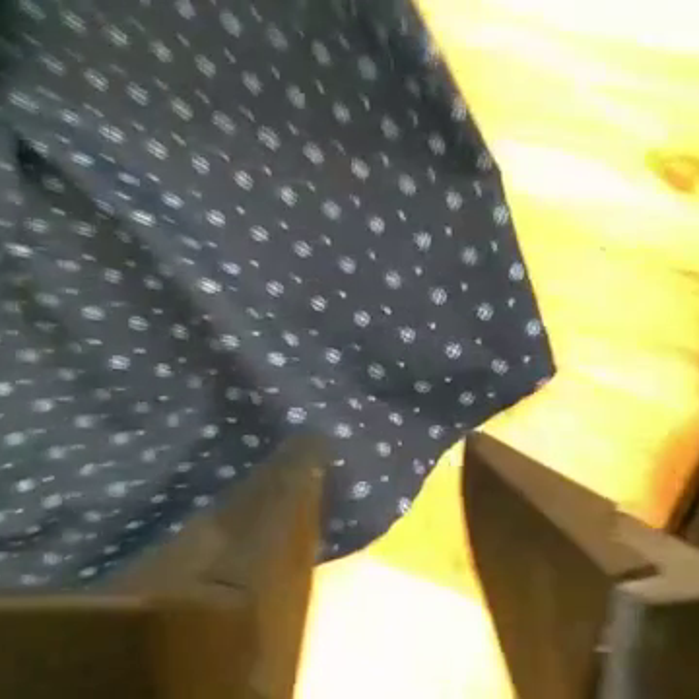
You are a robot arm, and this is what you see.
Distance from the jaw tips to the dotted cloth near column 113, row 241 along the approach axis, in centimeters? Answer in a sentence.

To be level with the dotted cloth, the gripper must still advance 10.6 centimetres.

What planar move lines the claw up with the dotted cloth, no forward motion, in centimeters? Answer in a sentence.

The sideways and vertical offset from the gripper's axis to the dotted cloth is 8.2 centimetres left and 1.8 centimetres up.

